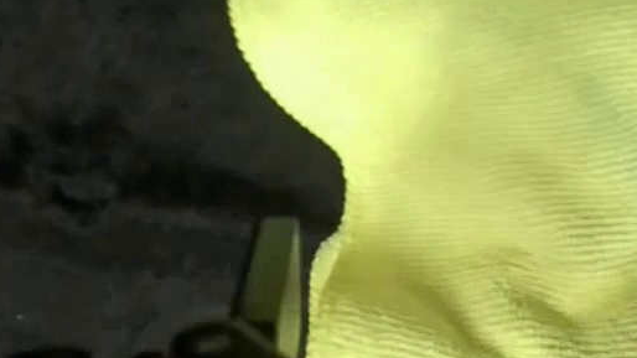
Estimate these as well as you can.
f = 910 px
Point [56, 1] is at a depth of 26.8 cm.
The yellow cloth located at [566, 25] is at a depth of 20.7 cm.
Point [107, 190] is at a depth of 29.1 cm.
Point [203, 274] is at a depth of 29.7 cm.
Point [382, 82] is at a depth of 22.2 cm.
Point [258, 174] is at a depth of 27.7 cm.
